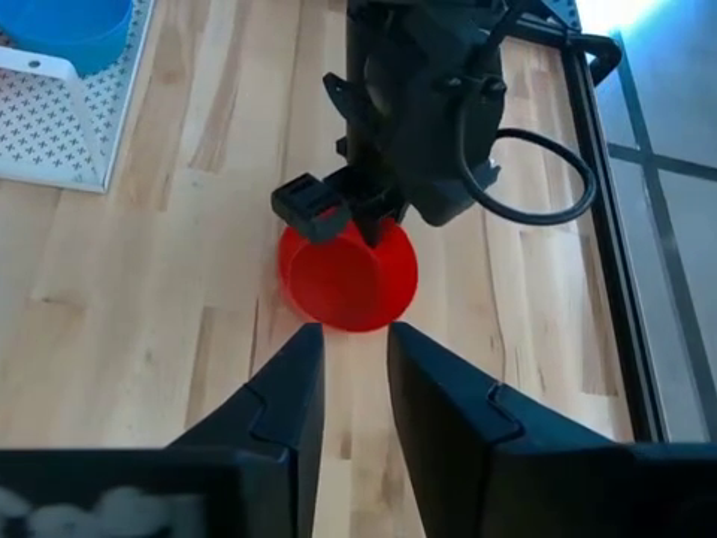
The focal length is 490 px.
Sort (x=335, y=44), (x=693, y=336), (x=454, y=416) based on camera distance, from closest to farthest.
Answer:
1. (x=454, y=416)
2. (x=335, y=44)
3. (x=693, y=336)

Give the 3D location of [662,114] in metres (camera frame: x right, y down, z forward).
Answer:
(1.317, -0.673, 2.210)

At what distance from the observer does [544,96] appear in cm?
62.2

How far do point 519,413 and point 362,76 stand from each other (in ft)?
0.907

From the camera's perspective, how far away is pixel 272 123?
484 millimetres

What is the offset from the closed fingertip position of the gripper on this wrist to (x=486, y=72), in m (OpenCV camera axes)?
(0.060, -0.114, 0.133)

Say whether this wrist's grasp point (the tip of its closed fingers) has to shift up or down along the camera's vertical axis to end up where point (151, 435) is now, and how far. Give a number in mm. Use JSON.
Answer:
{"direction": "down", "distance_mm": 105}

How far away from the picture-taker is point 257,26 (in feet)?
1.725

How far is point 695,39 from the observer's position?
251.8cm

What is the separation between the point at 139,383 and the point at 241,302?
3.98 inches

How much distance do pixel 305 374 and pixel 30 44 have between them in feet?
1.451

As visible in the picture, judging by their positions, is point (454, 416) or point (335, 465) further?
point (335, 465)

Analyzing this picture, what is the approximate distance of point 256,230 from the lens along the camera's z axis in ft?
1.421

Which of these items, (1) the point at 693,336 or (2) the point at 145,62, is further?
(1) the point at 693,336

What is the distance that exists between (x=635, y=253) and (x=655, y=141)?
1.969 feet

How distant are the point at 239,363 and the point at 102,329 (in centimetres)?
11.0

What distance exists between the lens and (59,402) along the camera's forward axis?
0.335 metres

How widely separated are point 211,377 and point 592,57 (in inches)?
24.67

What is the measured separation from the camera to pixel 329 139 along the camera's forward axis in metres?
0.496

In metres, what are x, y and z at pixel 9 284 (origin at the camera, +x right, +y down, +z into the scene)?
(-0.269, 0.012, 0.352)

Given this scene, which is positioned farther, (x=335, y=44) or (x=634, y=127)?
(x=634, y=127)

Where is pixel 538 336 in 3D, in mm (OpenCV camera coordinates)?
(172, 66, 484)

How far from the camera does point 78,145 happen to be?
0.410 m

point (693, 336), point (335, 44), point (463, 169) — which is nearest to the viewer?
point (463, 169)

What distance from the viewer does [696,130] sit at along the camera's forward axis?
2233mm

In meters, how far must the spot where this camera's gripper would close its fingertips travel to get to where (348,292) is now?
0.322

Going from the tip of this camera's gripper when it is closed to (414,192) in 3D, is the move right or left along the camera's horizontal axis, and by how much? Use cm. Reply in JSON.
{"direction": "right", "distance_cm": 3.2}
